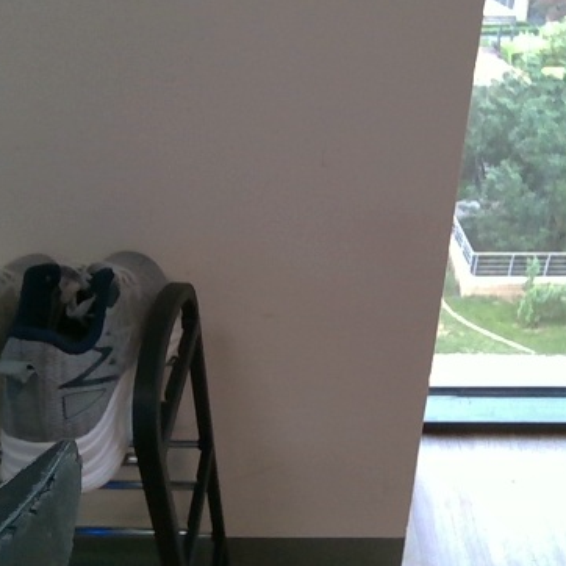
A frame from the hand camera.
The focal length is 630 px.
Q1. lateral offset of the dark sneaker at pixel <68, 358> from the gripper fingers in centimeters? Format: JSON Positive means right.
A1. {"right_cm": -15.3}

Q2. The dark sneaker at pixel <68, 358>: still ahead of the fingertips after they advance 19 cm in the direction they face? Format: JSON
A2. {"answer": true}

